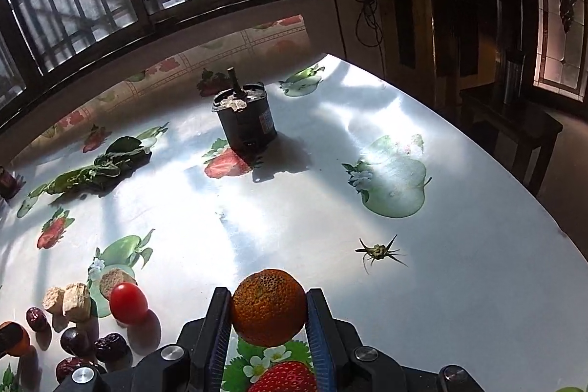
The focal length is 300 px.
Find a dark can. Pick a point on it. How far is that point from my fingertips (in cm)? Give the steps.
Where the fingertips would meet: pixel (267, 300), depth ≈ 12.9 cm
Dark can: pixel (245, 118), depth ≈ 30.0 cm
Ahead = object depth − fingertip depth = 30.0 − 12.9 = 17.1 cm
Right of the fingertips ≈ -2.1 cm
Down from the fingertips ≈ -14.0 cm
Distance = √(ahead² + right² + down²) = √(17.1² + (-2.1)² + (-14.0)²) = 22.2 cm
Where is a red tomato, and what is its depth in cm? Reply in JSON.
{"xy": [128, 302], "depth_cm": 19.1}
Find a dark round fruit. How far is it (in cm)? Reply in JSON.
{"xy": [75, 342], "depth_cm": 18.3}
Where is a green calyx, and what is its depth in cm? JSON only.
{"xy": [377, 252], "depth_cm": 19.5}
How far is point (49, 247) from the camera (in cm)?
30.9
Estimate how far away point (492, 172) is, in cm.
16.1
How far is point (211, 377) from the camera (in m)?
0.07
